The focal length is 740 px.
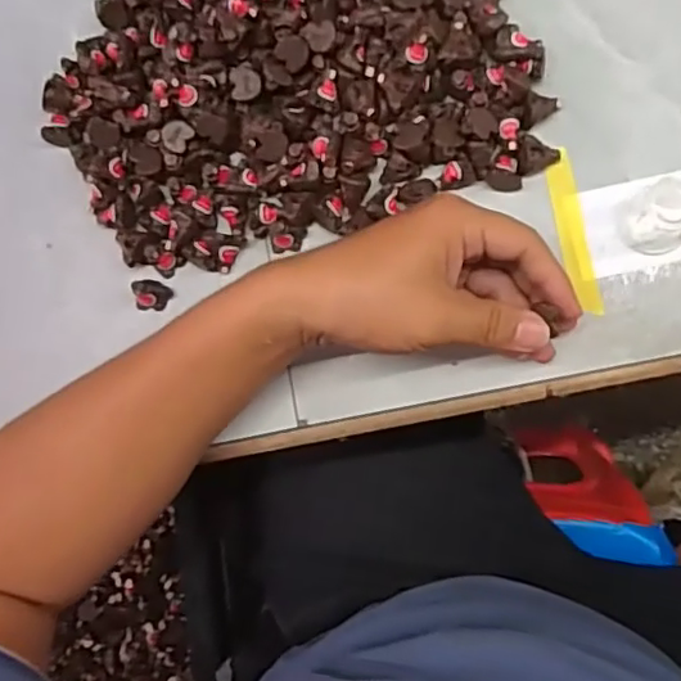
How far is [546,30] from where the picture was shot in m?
0.41

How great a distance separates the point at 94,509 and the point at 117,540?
29 mm

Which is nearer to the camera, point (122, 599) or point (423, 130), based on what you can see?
point (423, 130)

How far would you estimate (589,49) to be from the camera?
408 mm

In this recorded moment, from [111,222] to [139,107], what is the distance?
6.9 centimetres

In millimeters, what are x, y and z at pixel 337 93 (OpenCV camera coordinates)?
(-2, -142, 415)

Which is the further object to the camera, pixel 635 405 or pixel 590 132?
pixel 635 405

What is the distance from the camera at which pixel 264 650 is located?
566mm

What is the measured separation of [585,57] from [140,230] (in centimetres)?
27.7

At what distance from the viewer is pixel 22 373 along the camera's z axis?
459 millimetres

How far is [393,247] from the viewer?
348 millimetres

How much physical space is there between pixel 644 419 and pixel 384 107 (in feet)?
2.71

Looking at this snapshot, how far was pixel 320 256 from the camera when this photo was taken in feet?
1.15

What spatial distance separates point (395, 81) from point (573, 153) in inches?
4.31

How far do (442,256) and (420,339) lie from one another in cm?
4.2

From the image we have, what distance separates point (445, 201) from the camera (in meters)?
0.36

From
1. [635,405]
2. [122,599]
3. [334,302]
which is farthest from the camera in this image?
[635,405]

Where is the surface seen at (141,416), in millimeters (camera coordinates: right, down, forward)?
(-99, 38, 376)

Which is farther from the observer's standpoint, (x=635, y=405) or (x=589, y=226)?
(x=635, y=405)

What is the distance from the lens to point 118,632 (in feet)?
2.23

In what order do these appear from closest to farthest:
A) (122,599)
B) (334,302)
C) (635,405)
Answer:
(334,302) < (122,599) < (635,405)

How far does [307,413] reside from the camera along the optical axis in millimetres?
429

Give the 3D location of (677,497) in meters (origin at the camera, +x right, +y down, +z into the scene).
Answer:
(0.405, 0.188, 0.875)
